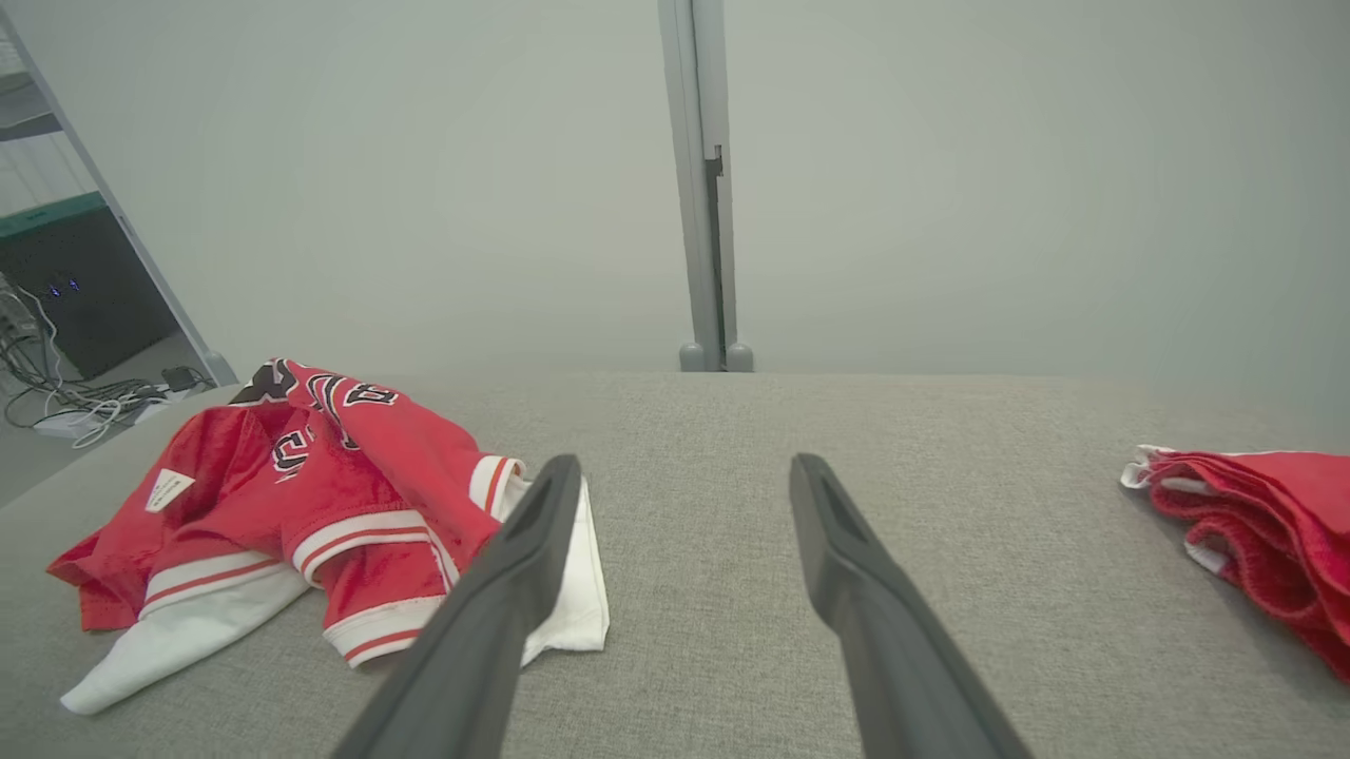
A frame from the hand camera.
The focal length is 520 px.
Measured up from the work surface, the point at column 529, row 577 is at 5.8 inches.
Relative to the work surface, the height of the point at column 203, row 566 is 1.2 inches.
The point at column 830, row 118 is 6.5 inches above the work surface.
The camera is 8.1 inches above the work surface.
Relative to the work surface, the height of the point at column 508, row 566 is 5.9 inches.
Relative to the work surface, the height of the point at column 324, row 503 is 1.7 inches.
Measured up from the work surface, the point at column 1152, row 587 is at 0.0 inches.
